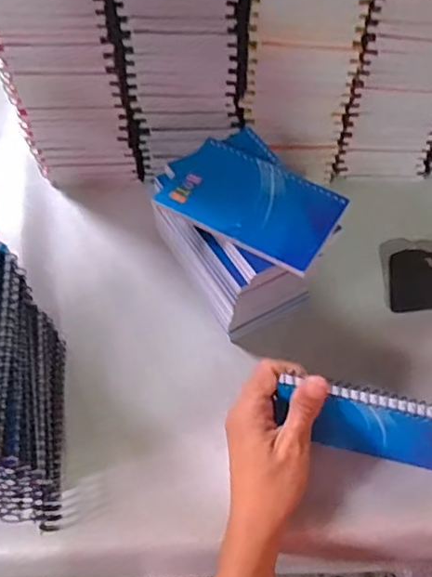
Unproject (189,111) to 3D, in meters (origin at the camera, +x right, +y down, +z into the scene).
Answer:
(-0.021, -0.154, 0.514)

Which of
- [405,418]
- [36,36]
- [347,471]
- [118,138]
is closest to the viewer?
[405,418]

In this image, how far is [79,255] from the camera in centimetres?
54.2

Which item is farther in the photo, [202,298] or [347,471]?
[202,298]

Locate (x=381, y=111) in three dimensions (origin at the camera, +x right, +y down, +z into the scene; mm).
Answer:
(152, -161, 514)

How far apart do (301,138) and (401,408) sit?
27.3 cm

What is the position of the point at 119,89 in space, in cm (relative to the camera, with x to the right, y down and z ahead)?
(-7.7, -16.3, 49.4)

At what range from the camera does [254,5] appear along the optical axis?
42.8 cm

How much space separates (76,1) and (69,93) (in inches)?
3.10

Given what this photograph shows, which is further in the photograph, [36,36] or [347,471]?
[36,36]

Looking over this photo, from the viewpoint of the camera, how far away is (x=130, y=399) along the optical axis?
0.47 m

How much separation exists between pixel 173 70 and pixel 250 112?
0.07 m

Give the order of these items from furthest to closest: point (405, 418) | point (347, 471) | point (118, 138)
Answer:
point (118, 138) → point (347, 471) → point (405, 418)

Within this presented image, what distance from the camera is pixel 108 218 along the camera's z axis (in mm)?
563

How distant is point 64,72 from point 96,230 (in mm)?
139

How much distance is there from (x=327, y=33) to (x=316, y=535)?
0.38 meters

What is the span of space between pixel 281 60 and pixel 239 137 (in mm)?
69

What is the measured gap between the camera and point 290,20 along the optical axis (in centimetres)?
43.5

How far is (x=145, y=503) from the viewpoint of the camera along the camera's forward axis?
43.0 cm

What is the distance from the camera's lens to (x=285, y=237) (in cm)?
43.0

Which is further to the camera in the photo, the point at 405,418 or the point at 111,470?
the point at 111,470

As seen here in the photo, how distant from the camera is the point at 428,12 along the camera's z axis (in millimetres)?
432

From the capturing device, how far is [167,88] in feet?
1.63
